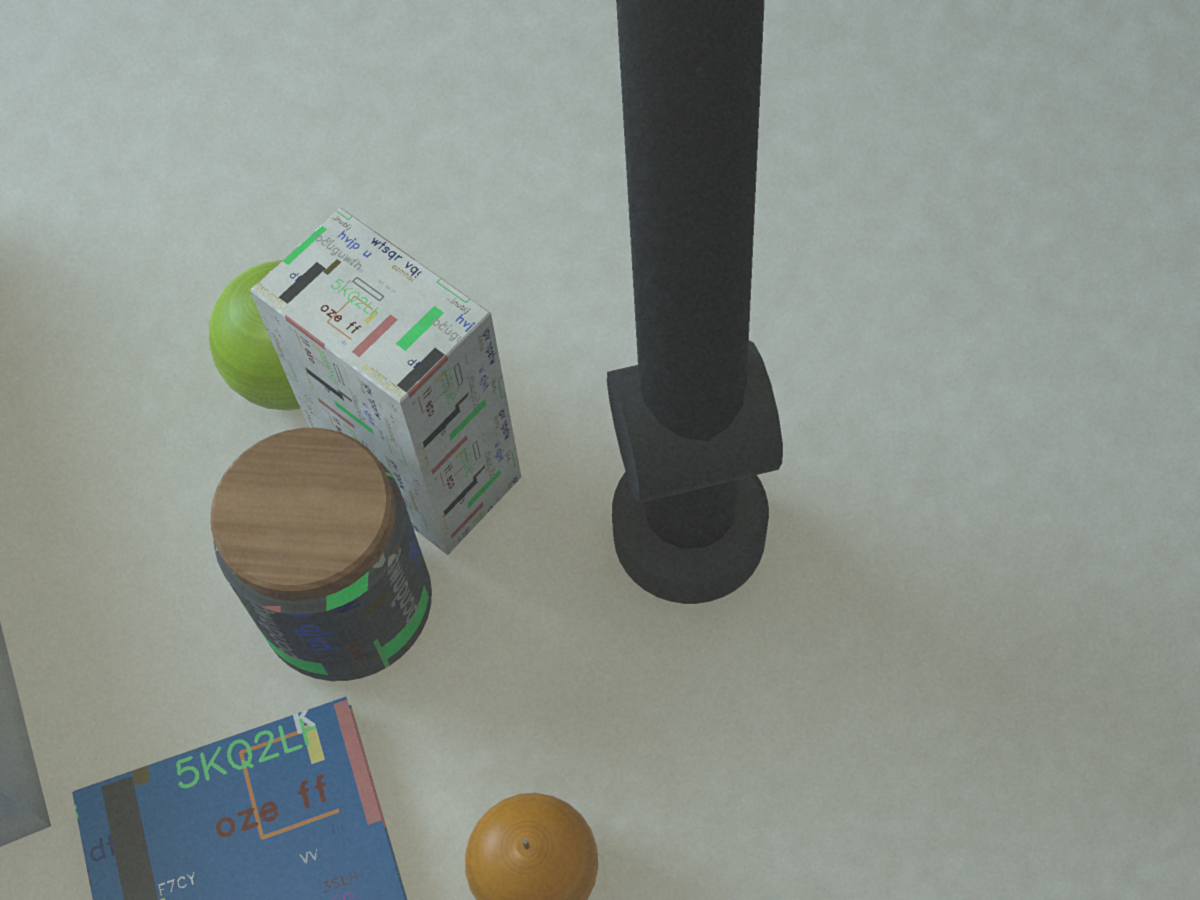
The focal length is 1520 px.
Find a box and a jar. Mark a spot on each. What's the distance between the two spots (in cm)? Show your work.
Box: at (395, 371), depth ≈ 64.4 cm
Jar: at (322, 553), depth ≈ 65.5 cm
Offset in the image plane ≈ 8.5 cm
Depth offset = 65.5 − 64.4 = 1.1 cm
Straight-line distance = √(offset in the image plane² + depth offset²) = √(8.5² + 1.1²) = 8.6 cm
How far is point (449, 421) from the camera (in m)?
0.687
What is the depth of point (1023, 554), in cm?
76.6
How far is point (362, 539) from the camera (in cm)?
65.8
